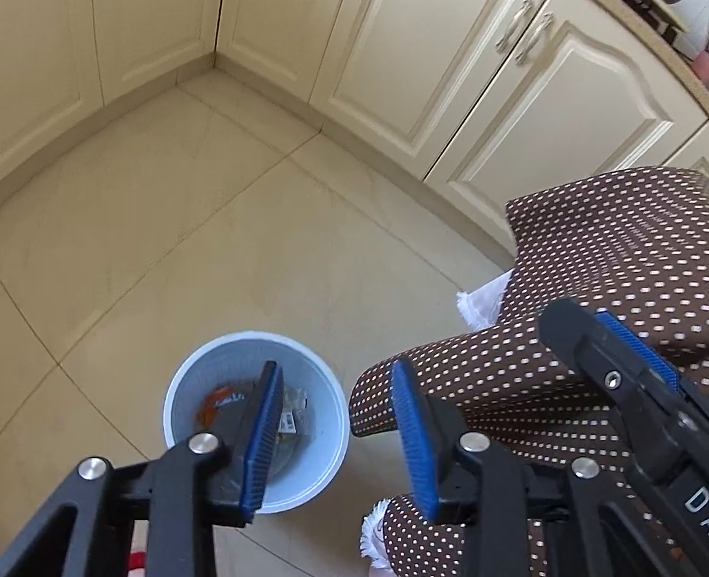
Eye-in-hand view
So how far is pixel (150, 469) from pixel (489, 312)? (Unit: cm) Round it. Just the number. 53
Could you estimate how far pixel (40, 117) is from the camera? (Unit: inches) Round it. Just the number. 23
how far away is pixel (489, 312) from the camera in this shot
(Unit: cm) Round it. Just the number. 54
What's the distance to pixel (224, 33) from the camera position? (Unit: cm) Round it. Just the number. 94
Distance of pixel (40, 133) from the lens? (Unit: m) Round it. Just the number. 0.62
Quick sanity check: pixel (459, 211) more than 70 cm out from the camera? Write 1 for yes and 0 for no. 1
